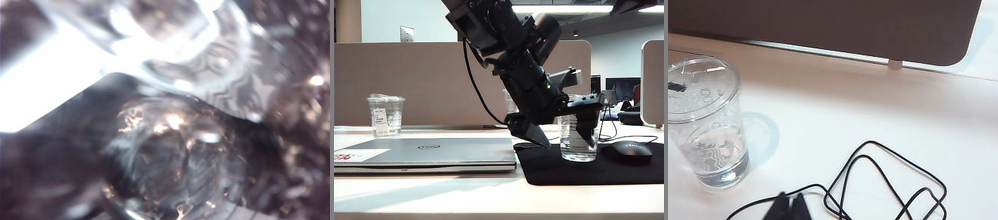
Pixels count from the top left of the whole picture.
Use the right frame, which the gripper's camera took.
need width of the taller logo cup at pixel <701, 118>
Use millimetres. 79 mm.
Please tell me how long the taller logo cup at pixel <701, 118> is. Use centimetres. 15.3 cm.
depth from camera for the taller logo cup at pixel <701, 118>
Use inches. 13.1 in.
